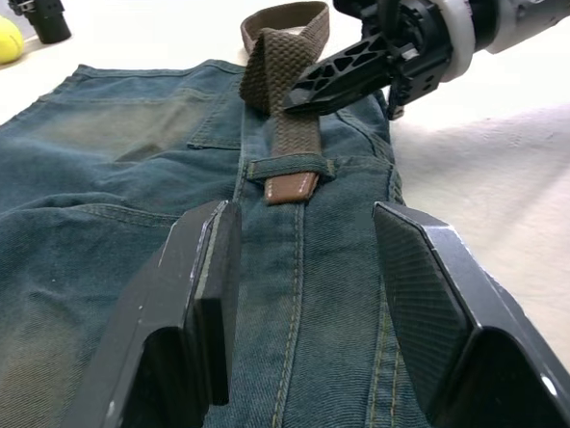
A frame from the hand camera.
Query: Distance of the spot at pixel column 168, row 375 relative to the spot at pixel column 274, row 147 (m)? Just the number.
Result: 0.211
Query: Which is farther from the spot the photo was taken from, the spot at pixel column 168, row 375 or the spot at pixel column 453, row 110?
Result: spot at pixel column 453, row 110
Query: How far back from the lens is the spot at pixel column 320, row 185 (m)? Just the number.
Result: 0.238
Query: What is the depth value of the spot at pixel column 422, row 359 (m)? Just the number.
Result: 0.071
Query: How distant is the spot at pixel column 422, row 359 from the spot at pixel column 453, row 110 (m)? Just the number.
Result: 0.277
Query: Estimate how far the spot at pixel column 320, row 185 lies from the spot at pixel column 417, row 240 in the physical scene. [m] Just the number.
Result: 0.167
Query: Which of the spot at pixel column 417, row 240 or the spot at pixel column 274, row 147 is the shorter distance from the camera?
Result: spot at pixel column 417, row 240
